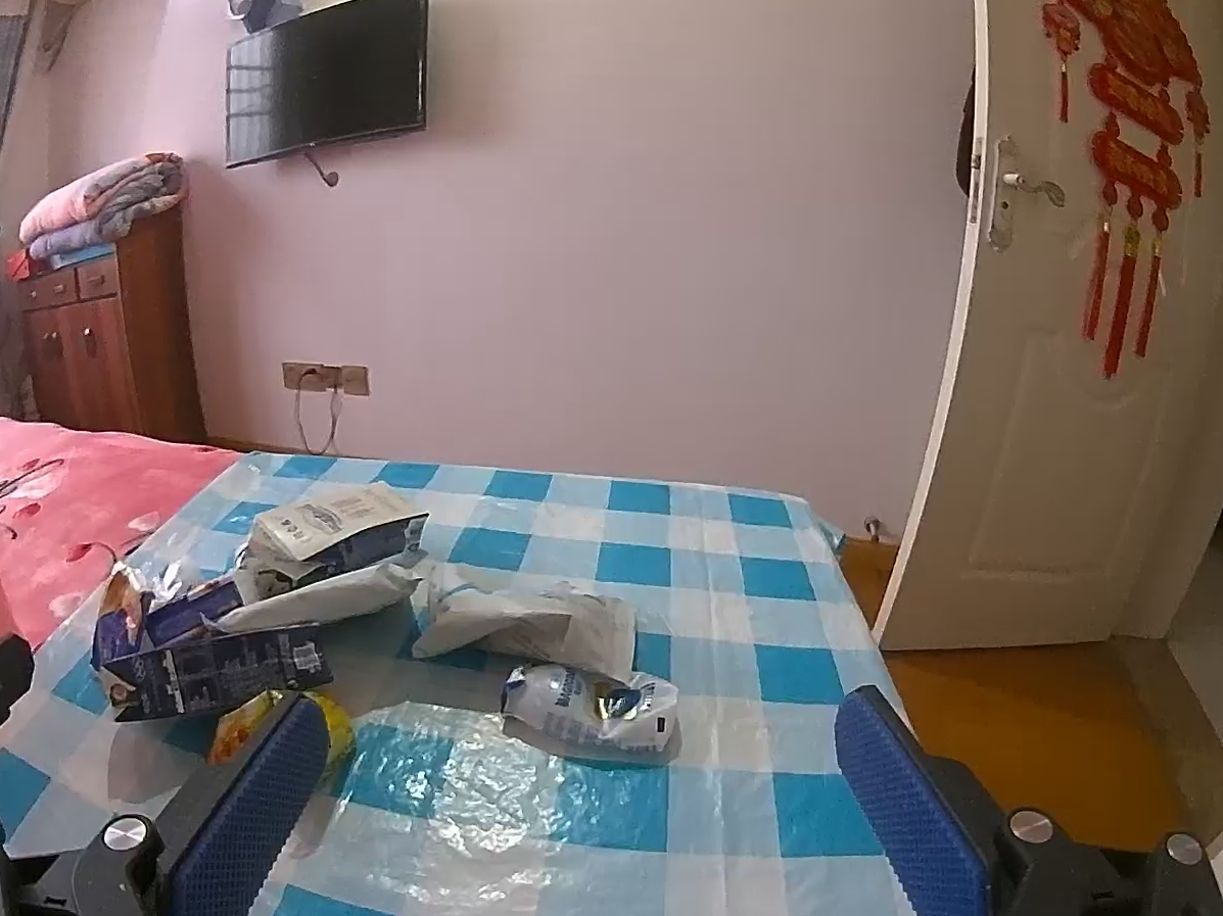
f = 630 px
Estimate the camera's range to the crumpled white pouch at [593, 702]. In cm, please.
33.9
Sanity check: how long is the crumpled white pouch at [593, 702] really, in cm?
9.5
